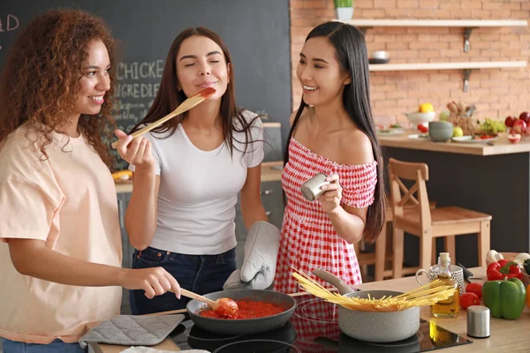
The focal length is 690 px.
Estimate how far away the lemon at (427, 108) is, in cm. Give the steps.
Edge pixels: (418, 109), (433, 107)
Real size ≈ 12.2 cm
Apparent size = √((433 − 418)² + (109 − 107)²) = 15 px
Depth = focal length × real size / apparent size = 690 × 12.2 / 15 = 561.2 cm
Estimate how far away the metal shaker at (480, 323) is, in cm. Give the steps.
Edge pixels: (478, 305), (478, 338)
Real size ≈ 7.5 cm
Apparent size = 338 − 305 = 33 px
Depth = focal length × real size / apparent size = 690 × 7.5 / 33 = 156.8 cm
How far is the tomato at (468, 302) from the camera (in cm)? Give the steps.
Edge pixels: (459, 301), (480, 301)
Real size ≈ 5.5 cm
Apparent size = 480 − 459 = 21 px
Depth = focal length × real size / apparent size = 690 × 5.5 / 21 = 180.7 cm
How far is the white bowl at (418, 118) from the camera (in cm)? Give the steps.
Edge pixels: (406, 118), (435, 114)
Real size ≈ 22.7 cm
Apparent size = √((435 − 406)² + (118 − 114)²) = 29 px
Depth = focal length × real size / apparent size = 690 × 22.7 / 29 = 540.1 cm
